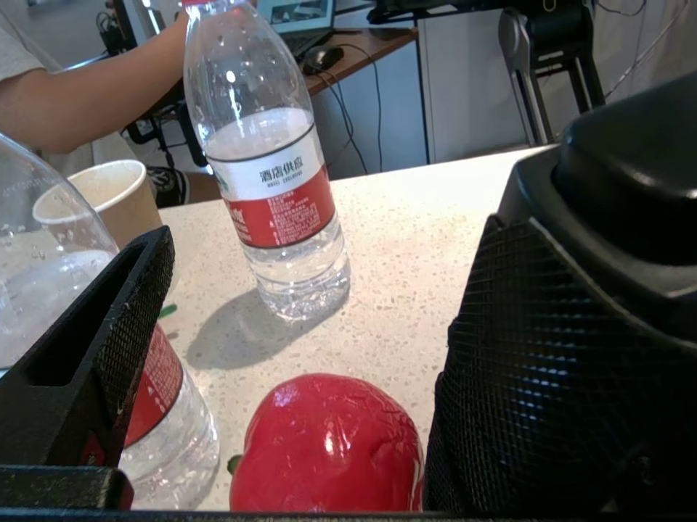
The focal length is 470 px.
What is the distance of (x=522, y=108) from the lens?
4.166ft

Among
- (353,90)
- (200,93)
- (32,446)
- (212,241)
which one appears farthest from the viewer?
(353,90)

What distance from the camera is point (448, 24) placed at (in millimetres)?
1418

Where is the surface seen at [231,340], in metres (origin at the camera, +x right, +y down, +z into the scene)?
(-0.078, 0.053, 0.308)

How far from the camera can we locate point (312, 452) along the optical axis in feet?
0.52

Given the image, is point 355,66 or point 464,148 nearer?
point 355,66

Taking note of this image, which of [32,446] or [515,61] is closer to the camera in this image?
[32,446]

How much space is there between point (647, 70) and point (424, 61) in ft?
1.98

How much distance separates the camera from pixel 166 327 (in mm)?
328

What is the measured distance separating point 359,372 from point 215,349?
99mm

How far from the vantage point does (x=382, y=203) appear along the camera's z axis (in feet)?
1.35

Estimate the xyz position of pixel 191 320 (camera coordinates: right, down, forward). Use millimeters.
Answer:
(-113, 42, 330)

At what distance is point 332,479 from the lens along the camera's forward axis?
0.500 ft

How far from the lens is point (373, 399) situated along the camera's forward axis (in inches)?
6.98

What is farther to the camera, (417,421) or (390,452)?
(417,421)

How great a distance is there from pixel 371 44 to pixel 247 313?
88.5 centimetres

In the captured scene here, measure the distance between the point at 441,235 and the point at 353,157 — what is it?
4.535ft

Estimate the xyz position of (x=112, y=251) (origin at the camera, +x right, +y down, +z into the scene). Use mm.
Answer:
(-89, -4, 170)

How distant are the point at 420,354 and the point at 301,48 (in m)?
0.97

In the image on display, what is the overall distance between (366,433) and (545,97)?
4.263 ft

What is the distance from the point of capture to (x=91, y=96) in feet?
1.84

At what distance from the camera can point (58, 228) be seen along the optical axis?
0.15m

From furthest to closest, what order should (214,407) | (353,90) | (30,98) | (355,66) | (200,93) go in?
(353,90)
(355,66)
(30,98)
(214,407)
(200,93)
